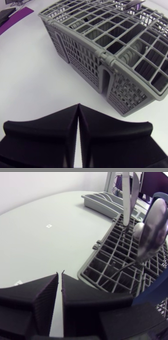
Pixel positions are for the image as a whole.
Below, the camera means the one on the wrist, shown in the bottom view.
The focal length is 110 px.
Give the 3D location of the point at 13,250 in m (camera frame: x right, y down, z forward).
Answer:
(-0.199, -0.014, 0.252)

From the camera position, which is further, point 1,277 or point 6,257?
point 6,257

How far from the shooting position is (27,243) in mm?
280

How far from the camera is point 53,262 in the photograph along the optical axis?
256 millimetres

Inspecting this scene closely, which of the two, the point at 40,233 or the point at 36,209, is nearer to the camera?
the point at 40,233

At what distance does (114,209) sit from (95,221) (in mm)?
165

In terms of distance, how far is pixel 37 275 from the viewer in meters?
0.222

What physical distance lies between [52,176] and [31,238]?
0.503 m

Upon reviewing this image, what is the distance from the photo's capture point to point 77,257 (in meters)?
0.282

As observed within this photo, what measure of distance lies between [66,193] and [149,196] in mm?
1250

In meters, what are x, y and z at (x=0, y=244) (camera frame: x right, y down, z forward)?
(-0.256, -0.032, 0.253)

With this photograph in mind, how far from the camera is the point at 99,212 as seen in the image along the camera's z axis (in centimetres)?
49.6

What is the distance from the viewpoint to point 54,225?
359mm

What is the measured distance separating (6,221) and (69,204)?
1.089 feet

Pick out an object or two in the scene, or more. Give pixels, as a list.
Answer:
- shiny metal spoon [151,233]

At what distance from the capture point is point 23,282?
0.202 meters

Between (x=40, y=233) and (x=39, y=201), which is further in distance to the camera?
(x=39, y=201)

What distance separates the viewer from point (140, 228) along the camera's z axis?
17.0cm
